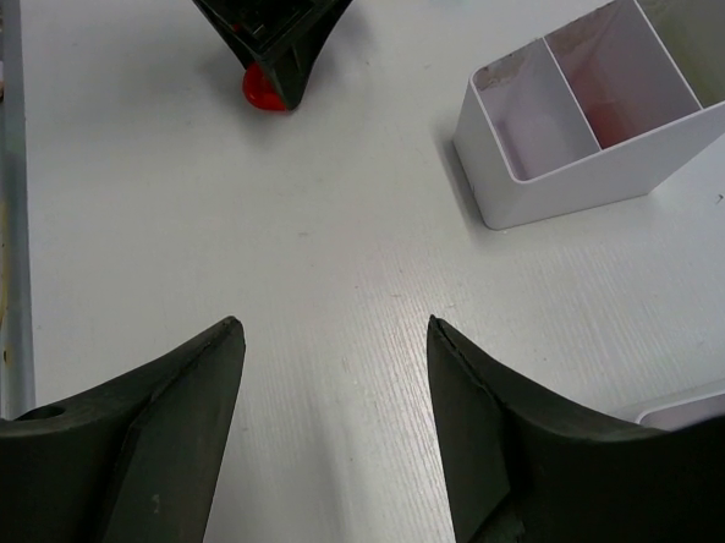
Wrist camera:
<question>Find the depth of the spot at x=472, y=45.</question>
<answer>16.9 in</answer>
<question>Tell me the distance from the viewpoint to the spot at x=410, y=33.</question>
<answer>17.1 in</answer>
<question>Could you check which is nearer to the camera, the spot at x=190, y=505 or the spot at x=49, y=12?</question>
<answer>the spot at x=190, y=505</answer>
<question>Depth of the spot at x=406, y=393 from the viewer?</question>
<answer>12.7 in</answer>
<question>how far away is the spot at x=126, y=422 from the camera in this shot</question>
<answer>2.9 in</answer>
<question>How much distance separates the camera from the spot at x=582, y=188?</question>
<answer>12.9 in</answer>
